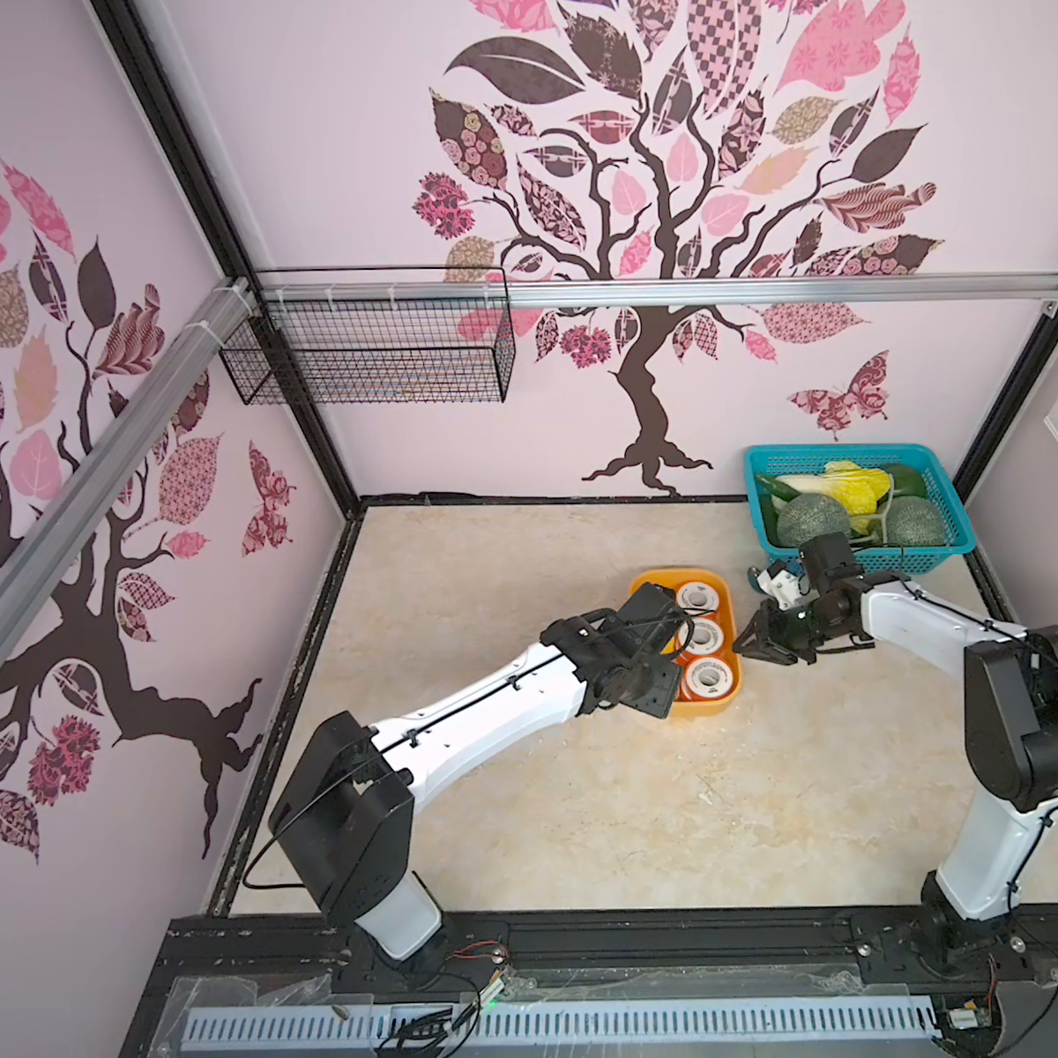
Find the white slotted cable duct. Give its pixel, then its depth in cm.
(761, 1020), 71.6 cm
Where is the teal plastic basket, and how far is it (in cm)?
(763, 459), 118.3 cm
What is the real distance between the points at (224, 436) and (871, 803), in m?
1.029
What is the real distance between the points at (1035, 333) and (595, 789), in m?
0.969
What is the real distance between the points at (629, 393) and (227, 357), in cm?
60.3
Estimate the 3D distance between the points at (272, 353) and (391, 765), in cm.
81.3
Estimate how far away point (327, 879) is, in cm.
44.0
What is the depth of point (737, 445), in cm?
122.3
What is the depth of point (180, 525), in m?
0.811
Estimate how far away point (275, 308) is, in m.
0.930
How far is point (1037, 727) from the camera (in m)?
0.505
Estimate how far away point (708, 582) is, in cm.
103.9
